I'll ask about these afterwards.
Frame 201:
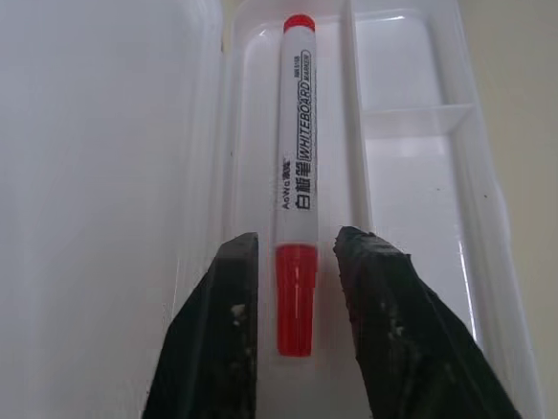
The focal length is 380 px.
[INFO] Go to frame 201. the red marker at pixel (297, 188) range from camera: 13 centimetres
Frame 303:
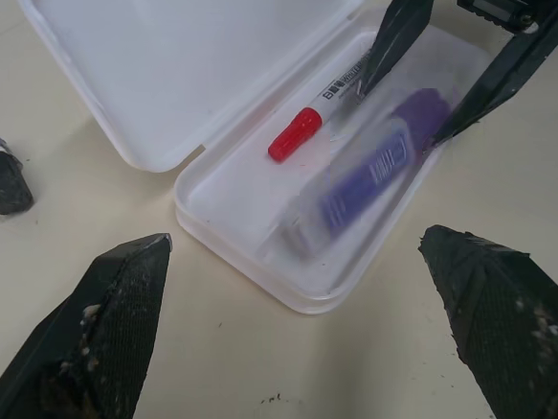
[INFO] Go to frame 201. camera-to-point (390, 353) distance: 7 centimetres
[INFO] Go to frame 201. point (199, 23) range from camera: 16 centimetres
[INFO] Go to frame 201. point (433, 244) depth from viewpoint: 12 centimetres
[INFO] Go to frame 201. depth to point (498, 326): 11 centimetres
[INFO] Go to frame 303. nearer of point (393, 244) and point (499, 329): Point (499, 329)
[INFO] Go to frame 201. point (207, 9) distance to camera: 16 centimetres
